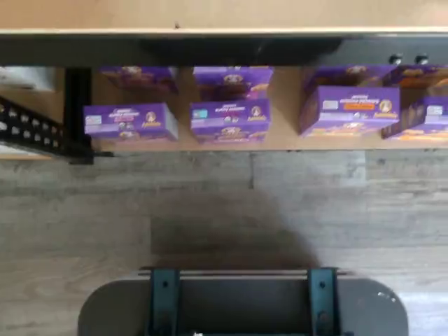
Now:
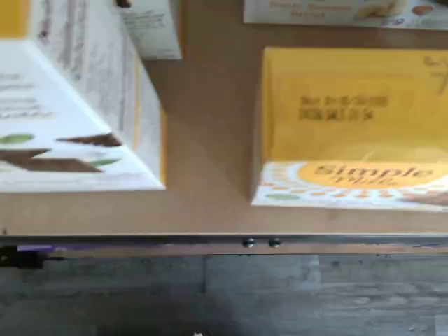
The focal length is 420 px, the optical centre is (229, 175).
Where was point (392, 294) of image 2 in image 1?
[435, 190]
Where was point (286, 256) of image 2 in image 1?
[332, 154]
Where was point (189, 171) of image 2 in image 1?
out of view
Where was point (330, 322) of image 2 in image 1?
[374, 216]
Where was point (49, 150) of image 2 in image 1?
out of view
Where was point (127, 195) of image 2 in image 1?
out of view
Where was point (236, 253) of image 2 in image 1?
[285, 148]
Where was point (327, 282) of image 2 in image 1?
[373, 178]
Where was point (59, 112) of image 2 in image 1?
out of view
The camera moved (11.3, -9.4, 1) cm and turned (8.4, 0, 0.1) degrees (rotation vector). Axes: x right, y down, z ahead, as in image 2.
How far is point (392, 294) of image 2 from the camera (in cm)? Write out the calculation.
Same point in image 1: (435, 190)
Lens distortion: small
Without the rotation = (435, 190) rotated by (-8.4, 0, -0.1) degrees = (438, 252)
Disparity in x = 438 − 392 = 46 px
Pixels from centre = 438 − 229 = 209 px
Depth = (focal length × move right − pixels from centre × move ahead) ÷ disparity = (420 × 11.3 − 209 × 1) ÷ 46 = (4746 − 209) ÷ 46 = 4537 ÷ 46 = 98.6 cm
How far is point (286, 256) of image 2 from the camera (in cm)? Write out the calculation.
Same point in image 1: (332, 154)
Lens distortion: small
Without the rotation = (332, 154) rotated by (-8.4, 0, -0.1) degrees = (332, 216)
Disparity in x = 332 − 286 = 46 px
Pixels from centre = 332 − 229 = 103 px
Depth = (focal length × move right − pixels from centre × move ahead) ÷ disparity = (420 × 11.3 − 103 × 1) ÷ 46 = (4746 − 103) ÷ 46 = 4643 ÷ 46 = 100.9 cm
